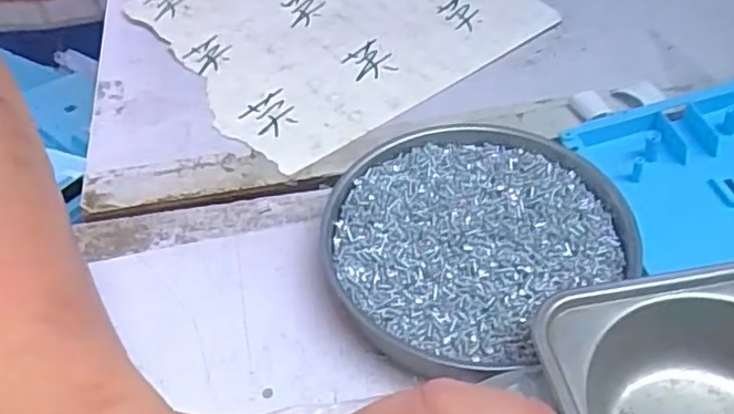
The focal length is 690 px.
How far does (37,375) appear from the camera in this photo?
0.158 m

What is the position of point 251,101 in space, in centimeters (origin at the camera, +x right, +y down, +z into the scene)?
(-6.7, -6.1, 39.8)

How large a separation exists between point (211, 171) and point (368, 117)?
92 mm

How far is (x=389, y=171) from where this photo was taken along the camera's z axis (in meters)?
0.340

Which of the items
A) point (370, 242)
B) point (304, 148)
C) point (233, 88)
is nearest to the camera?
point (370, 242)

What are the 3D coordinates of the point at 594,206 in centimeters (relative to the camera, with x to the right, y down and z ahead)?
(10.6, 0.0, 32.0)

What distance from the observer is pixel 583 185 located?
1.074ft

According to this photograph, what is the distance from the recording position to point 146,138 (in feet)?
1.262

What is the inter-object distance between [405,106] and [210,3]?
16.9 centimetres

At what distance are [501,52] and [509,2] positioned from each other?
0.053 m

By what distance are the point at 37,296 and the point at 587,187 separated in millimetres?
244

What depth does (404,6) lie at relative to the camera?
17.72 inches

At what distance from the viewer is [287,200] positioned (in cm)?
35.4

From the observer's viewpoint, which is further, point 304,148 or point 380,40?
point 380,40

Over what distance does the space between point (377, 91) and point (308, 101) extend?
0.133ft

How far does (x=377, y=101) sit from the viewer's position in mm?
396

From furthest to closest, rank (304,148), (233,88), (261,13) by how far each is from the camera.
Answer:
1. (261,13)
2. (233,88)
3. (304,148)

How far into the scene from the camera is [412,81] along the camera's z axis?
40.5 cm

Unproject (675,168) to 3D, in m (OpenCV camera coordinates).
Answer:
(0.156, -0.019, 0.346)

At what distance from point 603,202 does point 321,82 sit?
0.581ft

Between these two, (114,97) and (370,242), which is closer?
(370,242)

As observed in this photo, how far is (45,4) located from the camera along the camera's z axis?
3.604 ft

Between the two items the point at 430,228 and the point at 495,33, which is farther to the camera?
the point at 495,33
